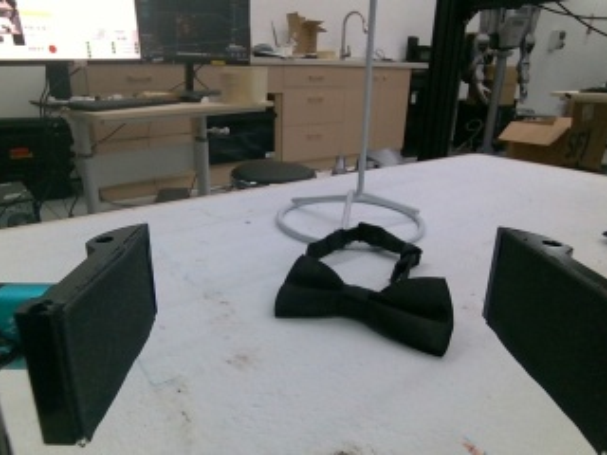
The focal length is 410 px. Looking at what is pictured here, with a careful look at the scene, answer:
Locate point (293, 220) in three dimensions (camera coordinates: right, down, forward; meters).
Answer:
(-0.011, -0.006, 0.395)

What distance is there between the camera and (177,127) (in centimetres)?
249.6

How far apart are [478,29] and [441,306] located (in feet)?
11.998

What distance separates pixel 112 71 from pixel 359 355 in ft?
8.088

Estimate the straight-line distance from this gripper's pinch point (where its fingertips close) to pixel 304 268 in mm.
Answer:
145

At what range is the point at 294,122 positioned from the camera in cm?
299.1

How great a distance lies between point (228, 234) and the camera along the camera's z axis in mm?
359

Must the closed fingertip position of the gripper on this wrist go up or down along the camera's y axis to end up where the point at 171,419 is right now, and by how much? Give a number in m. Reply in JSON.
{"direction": "down", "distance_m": 0.072}

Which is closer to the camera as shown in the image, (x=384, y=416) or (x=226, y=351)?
(x=384, y=416)

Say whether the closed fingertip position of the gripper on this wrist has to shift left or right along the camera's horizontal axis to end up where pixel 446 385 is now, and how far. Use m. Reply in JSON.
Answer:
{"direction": "right", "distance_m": 0.063}

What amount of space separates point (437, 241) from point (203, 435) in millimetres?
260

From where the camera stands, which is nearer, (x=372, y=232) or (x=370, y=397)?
(x=370, y=397)

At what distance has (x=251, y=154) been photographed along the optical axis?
2.951 metres

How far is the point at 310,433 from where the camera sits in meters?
0.164

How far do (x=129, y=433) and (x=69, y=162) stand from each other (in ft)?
8.707

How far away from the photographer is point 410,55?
11.741 feet

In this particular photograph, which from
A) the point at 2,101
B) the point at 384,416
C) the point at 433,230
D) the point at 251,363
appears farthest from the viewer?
the point at 2,101

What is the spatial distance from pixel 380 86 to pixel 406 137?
0.557 metres

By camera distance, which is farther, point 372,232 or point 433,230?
point 433,230

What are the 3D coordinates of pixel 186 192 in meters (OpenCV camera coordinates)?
(-0.712, -0.214, 2.473)

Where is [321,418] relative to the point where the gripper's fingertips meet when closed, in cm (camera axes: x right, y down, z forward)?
(0.5, 7.2, 5.8)

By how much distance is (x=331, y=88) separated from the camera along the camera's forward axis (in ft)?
10.063

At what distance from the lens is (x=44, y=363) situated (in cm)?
6.0

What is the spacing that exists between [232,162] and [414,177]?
8.014 feet

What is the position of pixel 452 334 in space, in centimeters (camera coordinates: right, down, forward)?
(8.2, 5.9, 23.2)

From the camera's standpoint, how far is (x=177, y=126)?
2.493m

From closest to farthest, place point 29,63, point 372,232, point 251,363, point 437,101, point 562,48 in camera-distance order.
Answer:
1. point 251,363
2. point 372,232
3. point 29,63
4. point 437,101
5. point 562,48
